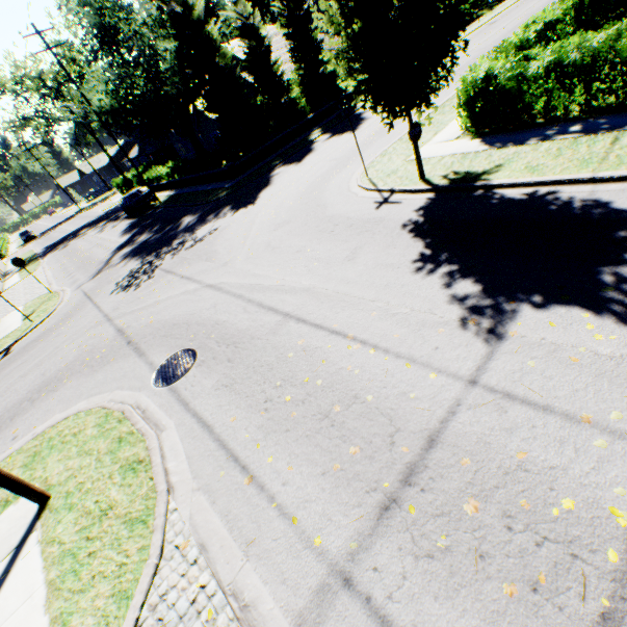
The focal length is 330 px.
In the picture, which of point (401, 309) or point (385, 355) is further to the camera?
point (401, 309)

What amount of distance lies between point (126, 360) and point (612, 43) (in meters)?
14.0

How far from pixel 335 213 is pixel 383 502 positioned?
8776 mm

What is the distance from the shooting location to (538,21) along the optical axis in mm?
11527

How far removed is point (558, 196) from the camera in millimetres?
6628

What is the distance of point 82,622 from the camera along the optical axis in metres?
4.04

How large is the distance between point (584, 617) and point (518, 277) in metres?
4.32

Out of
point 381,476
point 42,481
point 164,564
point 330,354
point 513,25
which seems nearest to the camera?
point 381,476

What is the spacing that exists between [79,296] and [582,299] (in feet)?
60.8

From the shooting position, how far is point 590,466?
3.18 m

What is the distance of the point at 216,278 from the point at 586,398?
955 cm

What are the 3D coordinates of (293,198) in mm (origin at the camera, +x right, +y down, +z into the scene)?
(-806, -4806, 13823)

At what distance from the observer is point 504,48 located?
1060 centimetres

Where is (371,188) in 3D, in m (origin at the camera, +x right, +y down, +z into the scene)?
(1.91, -4.08, 10.80)

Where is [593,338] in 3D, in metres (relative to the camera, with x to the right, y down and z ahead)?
(3.52, 0.31, 4.11)

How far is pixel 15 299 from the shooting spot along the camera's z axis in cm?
2166

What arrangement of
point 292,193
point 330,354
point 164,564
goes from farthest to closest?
point 292,193, point 330,354, point 164,564

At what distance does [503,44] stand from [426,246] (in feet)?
29.7

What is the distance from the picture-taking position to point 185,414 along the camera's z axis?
6.31m

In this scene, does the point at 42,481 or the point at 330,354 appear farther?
the point at 42,481

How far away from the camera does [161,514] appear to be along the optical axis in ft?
15.5

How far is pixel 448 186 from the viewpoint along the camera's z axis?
8.67 m

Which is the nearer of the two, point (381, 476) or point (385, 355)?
point (381, 476)
